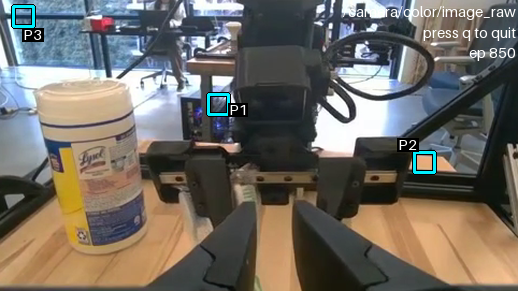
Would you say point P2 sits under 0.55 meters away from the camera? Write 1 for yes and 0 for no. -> 0
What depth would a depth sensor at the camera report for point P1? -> 2.33 meters
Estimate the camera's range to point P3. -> 4.64 meters
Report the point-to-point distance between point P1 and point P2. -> 1.74 meters
